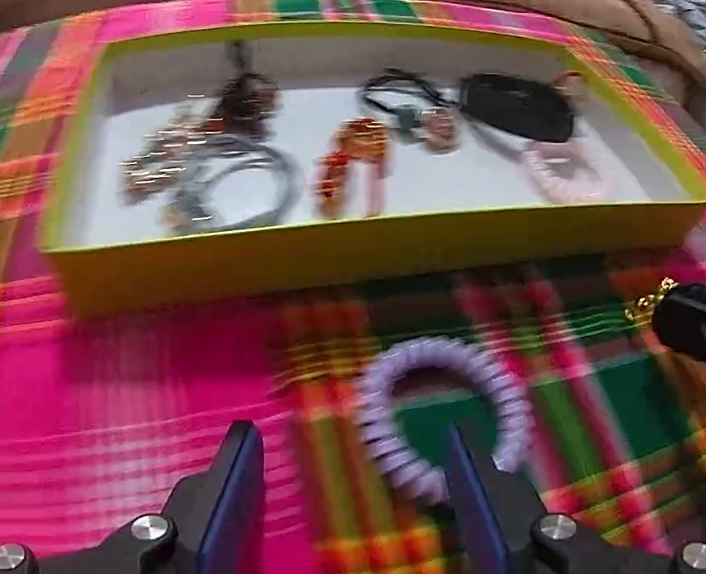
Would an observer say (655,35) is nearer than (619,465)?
No

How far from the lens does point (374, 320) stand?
0.535 feet

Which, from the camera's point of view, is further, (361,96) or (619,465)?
(361,96)

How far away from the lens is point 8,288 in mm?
150

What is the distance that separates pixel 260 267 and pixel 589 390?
0.12m

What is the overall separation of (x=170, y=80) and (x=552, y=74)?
235 mm

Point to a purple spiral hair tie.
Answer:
(447, 419)

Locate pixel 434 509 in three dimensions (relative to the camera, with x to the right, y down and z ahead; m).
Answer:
(0.023, 0.062, 0.126)

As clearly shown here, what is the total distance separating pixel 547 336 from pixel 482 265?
0.04 m

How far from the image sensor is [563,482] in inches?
5.31

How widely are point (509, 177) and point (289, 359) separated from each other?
137mm

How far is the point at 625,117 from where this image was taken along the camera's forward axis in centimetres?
24.4

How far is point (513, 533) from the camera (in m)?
0.07

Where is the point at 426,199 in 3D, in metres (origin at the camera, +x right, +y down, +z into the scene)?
(0.030, -0.036, 0.202)

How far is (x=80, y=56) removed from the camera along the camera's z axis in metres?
0.26

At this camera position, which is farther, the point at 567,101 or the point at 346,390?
the point at 567,101

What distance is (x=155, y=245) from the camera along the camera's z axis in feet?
0.42

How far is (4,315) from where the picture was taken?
143 mm

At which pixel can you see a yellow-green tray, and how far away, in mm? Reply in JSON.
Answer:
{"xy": [378, 256], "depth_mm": 160}
